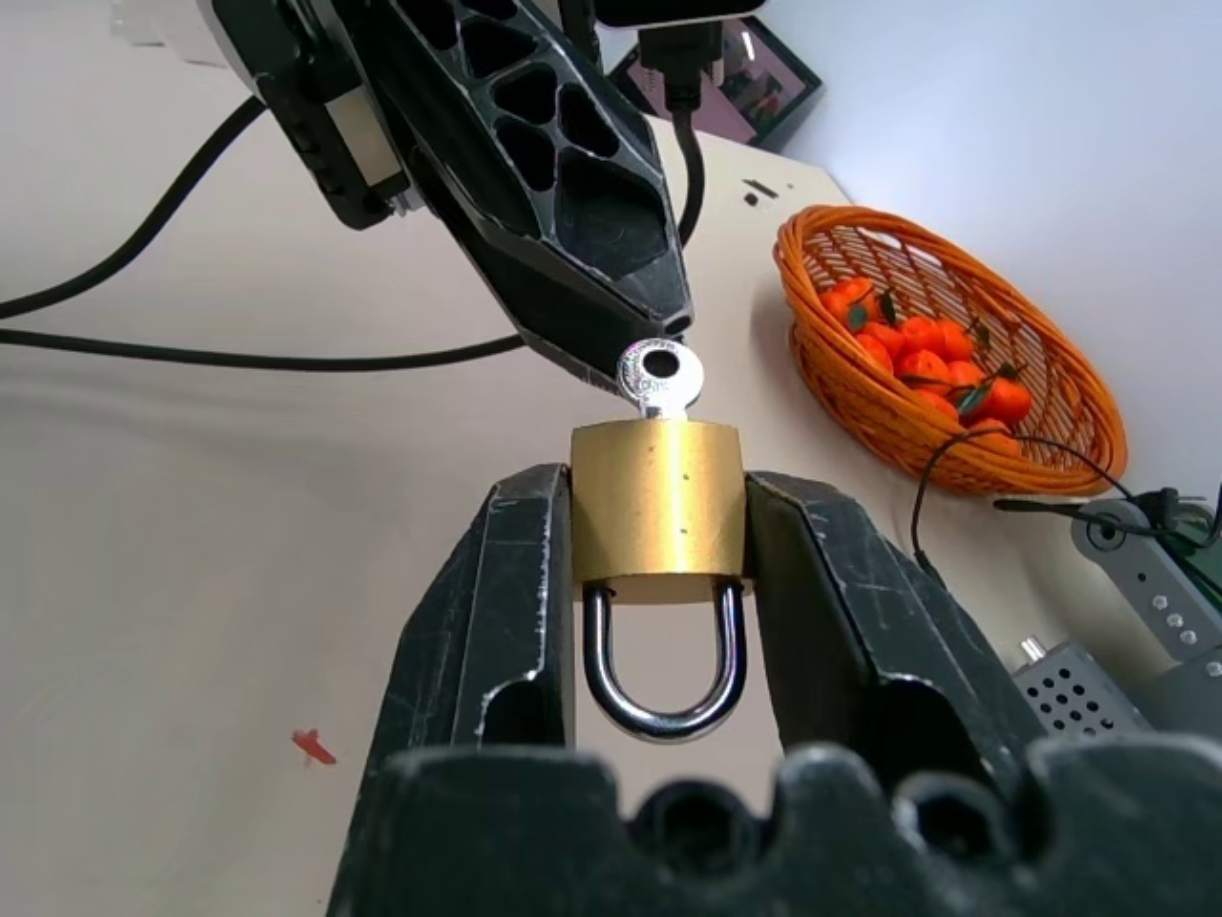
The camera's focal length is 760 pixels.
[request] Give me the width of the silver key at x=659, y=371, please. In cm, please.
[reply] 1.2
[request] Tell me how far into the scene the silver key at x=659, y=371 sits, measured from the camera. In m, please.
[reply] 0.107
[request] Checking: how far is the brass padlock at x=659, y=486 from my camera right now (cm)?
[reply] 9.8
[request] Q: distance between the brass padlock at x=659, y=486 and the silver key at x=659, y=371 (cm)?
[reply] 1.8
